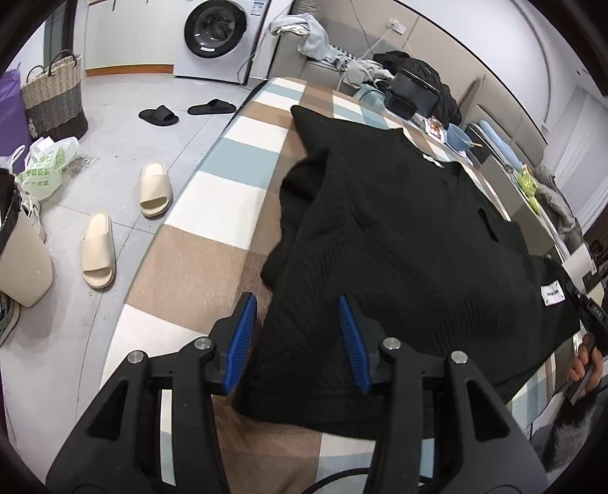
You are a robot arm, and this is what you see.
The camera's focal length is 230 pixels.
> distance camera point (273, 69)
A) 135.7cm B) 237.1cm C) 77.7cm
A)
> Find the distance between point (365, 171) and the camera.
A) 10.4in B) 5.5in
A)
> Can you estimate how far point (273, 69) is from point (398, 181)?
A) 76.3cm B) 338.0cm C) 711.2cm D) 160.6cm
D)
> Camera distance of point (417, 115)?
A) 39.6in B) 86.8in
A)
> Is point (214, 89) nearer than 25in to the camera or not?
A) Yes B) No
B)
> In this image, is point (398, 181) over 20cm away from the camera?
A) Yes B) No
A)
